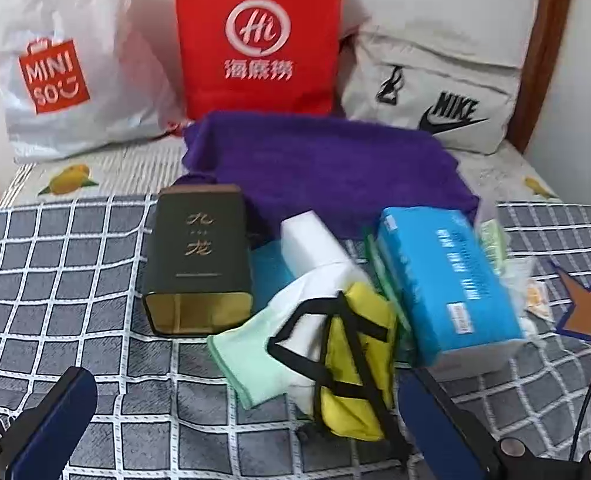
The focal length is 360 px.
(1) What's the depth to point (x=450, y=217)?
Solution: Roughly 330 millimeters from the viewpoint.
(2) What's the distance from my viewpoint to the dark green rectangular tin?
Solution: Around 256 millimeters.
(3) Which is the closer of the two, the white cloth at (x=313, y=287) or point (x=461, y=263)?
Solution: The white cloth at (x=313, y=287) is nearer the lens.
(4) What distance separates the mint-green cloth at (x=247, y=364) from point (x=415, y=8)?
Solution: Around 676 millimeters.
